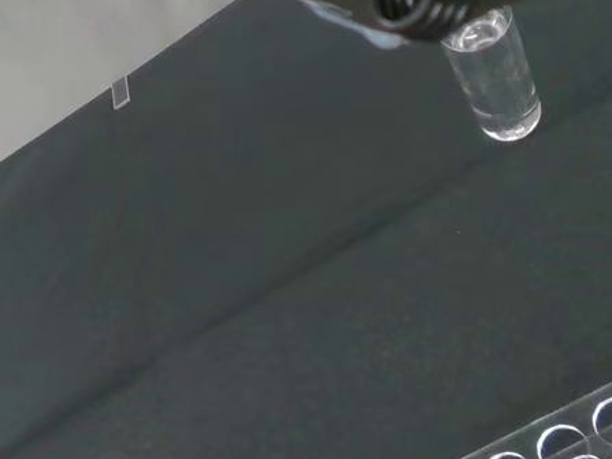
How far back from the lens is pixel 154,158, in meters? Number only. 0.695
Out of pixel 564,14 and pixel 269,77, which one is the farther away? pixel 269,77
Work out how far pixel 468,187 is from the camera's viewpoint. In meters, please. Number only. 0.516
How far away from the viewer does pixel 466,299 sit, in meters? Number only. 0.476
I'm checking: pixel 560,282 further than 1 m from the camera? Answer yes or no. No.
Estimate depth: pixel 22,202. In meters, please. Number only. 0.760
Quick check: how far is pixel 22,202 from pixel 564,14, in meters? Number only. 0.490
